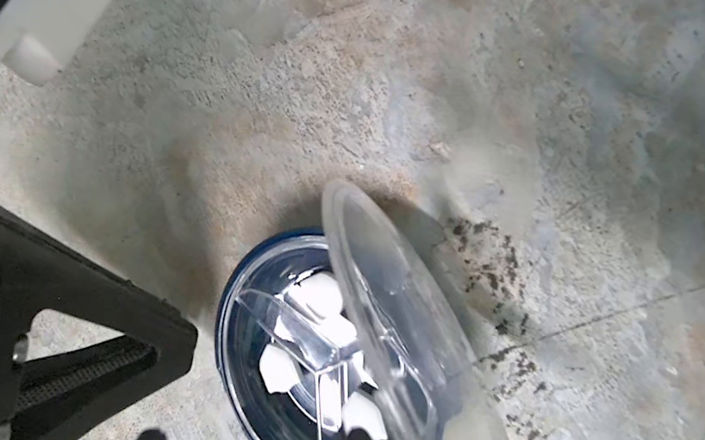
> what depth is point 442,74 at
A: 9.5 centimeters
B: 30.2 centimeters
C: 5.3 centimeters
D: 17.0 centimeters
D: 17.0 centimeters
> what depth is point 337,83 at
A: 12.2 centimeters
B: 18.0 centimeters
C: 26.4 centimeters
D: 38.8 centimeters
B: 18.0 centimeters
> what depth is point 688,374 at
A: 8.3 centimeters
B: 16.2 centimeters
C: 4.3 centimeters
B: 16.2 centimeters
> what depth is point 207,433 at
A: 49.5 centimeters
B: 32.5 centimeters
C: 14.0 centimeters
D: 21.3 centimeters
D: 21.3 centimeters
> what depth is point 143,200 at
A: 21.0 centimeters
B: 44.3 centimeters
A: 21.0 centimeters
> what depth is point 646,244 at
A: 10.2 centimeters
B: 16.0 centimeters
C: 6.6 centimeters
B: 16.0 centimeters
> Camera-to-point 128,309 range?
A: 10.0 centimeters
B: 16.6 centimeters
B: 16.6 centimeters
